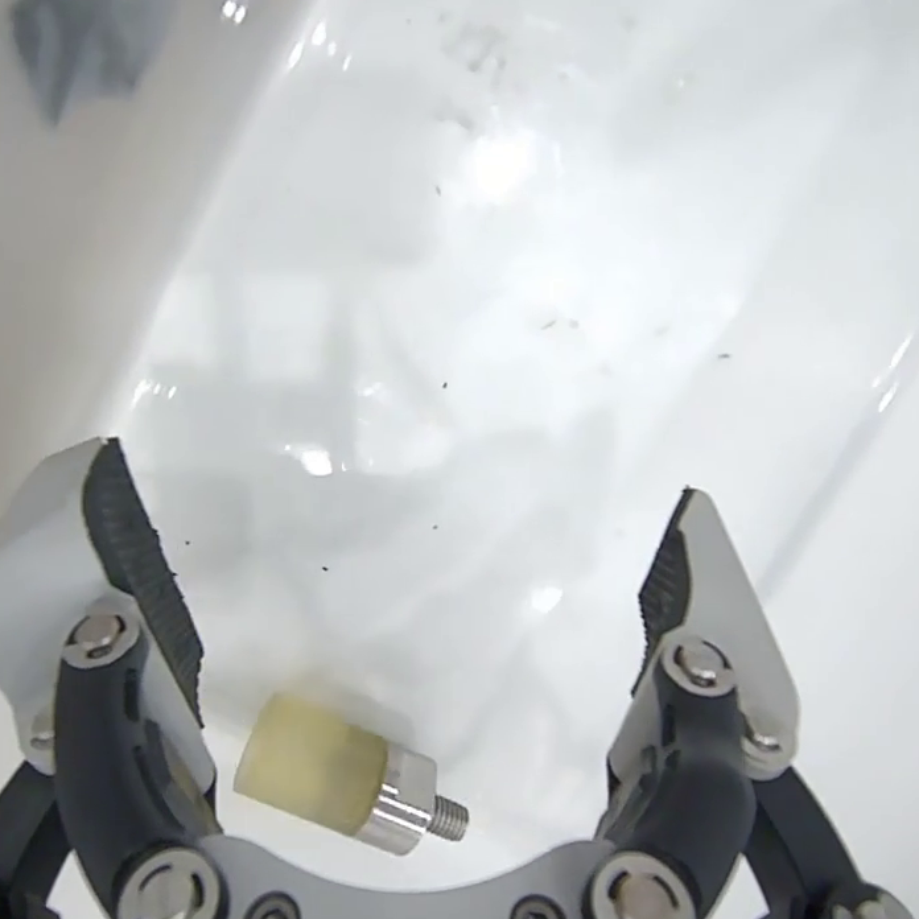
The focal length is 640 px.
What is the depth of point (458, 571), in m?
0.163
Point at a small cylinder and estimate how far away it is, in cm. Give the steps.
Pixel: (337, 786)
Endpoints: (337, 833), (376, 734)
Span in pixels = sqrt((376 - 337)^2 + (833 - 734)^2) = 106 px
True span ≈ 2.6 cm
Depth = focal length * true span / span in pixels = 640 * 2.6 / 106 = 15.7 cm
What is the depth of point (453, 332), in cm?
15.0
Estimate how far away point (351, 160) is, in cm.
13.9
